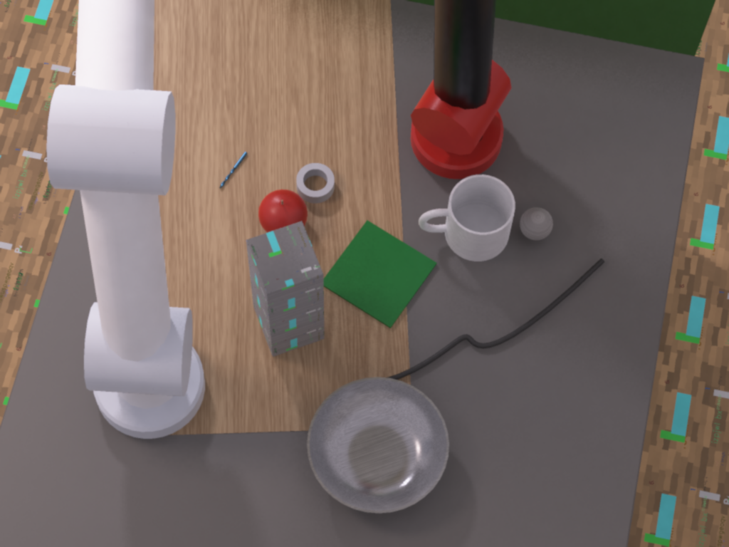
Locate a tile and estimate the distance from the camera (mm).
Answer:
(379,273), 2225 mm

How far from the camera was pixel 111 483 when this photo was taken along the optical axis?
2.113m

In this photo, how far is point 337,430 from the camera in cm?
213.4

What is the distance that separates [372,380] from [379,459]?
0.097m

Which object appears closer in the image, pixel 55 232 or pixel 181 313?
pixel 181 313

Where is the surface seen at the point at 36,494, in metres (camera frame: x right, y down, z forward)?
(-0.400, 0.270, 2.107)

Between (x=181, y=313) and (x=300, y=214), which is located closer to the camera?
(x=181, y=313)

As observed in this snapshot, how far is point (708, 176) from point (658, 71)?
938mm

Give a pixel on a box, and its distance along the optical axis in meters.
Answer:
(287,288), 2.000 meters

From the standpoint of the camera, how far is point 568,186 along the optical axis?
228.5 centimetres

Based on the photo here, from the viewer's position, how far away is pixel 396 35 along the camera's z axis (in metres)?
2.373

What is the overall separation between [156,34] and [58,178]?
689 millimetres

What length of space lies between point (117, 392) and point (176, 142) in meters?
0.411

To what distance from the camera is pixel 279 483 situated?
2117mm

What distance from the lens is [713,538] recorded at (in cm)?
297.9

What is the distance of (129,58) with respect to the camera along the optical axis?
1.758 meters

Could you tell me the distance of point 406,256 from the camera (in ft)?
7.335

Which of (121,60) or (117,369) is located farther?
(117,369)

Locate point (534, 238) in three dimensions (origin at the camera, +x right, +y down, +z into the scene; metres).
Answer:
(0.219, -0.045, 2.230)
